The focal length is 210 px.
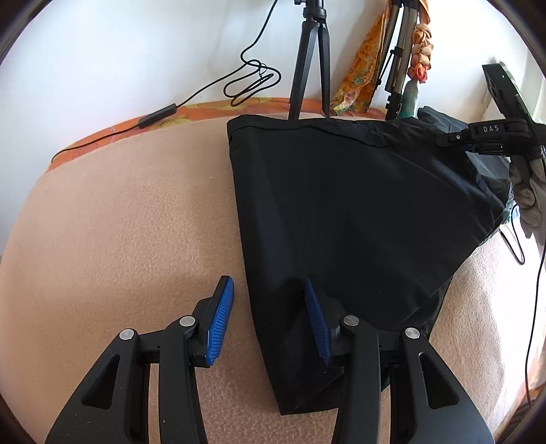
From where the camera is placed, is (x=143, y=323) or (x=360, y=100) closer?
(x=143, y=323)

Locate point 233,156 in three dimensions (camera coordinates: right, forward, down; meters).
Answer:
(-0.032, 0.177, -0.061)

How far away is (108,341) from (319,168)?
0.719 ft

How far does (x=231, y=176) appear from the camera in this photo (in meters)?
0.188

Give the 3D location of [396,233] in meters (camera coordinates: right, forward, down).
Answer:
(0.100, 0.143, 0.006)

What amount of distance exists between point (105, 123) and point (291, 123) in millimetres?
354

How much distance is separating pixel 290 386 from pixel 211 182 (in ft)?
0.554

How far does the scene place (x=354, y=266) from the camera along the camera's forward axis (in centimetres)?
12.9

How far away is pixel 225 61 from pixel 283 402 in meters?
0.420

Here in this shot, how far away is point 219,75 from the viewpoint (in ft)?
0.931

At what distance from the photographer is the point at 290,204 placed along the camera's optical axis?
15.5cm

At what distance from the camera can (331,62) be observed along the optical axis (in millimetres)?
294

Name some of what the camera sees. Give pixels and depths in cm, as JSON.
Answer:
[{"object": "black pants", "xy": [345, 218], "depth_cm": 15.1}, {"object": "black tripod", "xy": [309, 61], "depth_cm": 21.1}]

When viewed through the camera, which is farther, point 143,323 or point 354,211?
point 354,211

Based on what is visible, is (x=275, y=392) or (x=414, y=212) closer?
(x=275, y=392)

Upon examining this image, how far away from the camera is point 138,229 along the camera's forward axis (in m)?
0.146

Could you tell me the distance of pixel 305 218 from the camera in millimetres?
150

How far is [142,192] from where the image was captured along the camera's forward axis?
0.171 m
